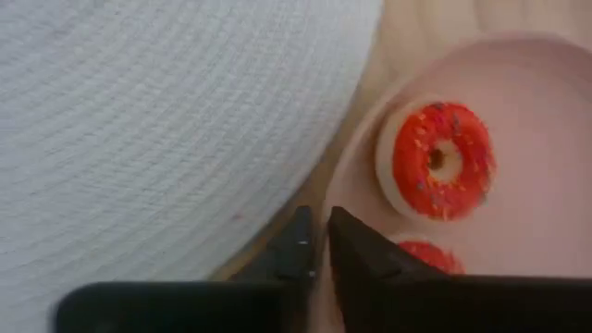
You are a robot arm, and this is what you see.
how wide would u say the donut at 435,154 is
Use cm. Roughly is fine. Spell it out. Five centimetres
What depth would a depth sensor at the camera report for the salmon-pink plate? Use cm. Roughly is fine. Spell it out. Fourteen centimetres
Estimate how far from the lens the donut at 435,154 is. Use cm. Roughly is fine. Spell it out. Twelve centimetres
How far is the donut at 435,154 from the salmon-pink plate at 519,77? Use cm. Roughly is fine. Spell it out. Seven centimetres
